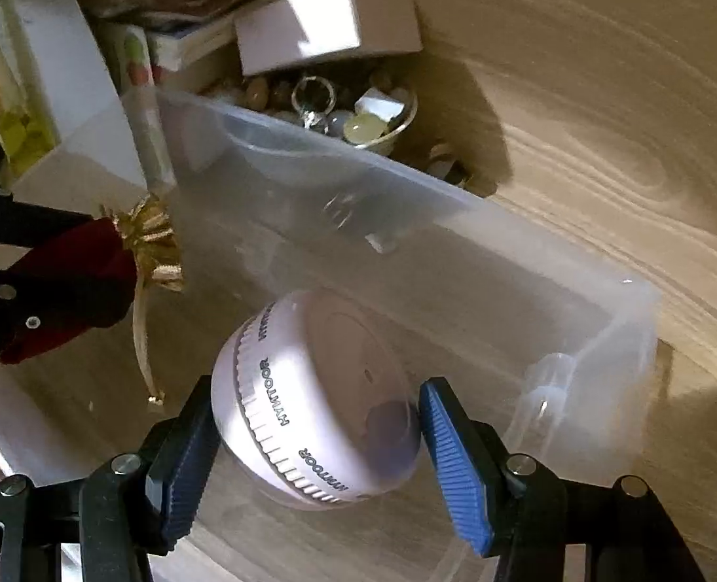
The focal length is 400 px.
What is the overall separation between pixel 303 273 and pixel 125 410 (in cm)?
10.9

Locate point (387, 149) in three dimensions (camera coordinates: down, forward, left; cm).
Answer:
(-6.9, 18.8, -1.5)

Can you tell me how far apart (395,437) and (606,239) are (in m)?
0.21

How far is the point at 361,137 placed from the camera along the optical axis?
17.8 centimetres

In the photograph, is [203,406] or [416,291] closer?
[203,406]

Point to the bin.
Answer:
[588,322]

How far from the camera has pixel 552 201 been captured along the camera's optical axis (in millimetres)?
231

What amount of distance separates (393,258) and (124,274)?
116 mm

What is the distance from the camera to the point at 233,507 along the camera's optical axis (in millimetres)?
140

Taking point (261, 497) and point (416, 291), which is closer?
point (261, 497)

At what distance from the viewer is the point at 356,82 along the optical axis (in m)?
0.19

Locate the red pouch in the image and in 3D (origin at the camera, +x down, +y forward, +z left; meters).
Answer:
(78, 270), at (-0.007, 0.116, 0.096)

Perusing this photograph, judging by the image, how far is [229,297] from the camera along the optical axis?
0.19 metres

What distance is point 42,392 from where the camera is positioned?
153 mm

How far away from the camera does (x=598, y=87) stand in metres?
0.16

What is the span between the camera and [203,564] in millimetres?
125

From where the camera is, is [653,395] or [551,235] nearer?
[551,235]

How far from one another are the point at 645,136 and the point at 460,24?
11.6 centimetres

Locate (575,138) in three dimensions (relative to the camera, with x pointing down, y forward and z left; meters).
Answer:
(-0.084, 0.194, -0.124)
